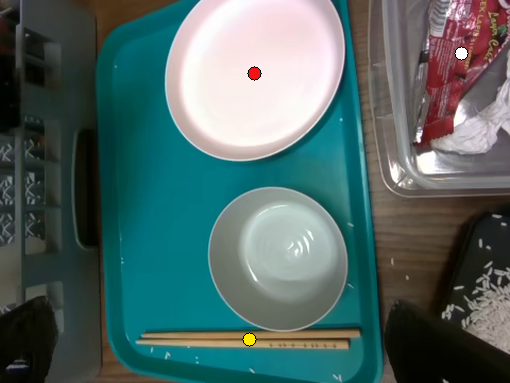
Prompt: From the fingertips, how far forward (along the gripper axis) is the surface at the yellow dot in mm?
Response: 177 millimetres.

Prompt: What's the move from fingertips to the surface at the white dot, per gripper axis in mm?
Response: 179 millimetres to the right; 58 millimetres up; 202 millimetres forward.

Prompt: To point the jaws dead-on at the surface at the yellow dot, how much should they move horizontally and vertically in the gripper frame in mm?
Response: 29 millimetres to the right; 205 millimetres down.

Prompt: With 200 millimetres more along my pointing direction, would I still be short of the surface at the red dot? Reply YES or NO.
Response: YES.

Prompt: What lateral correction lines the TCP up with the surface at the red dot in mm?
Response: 34 millimetres to the right.

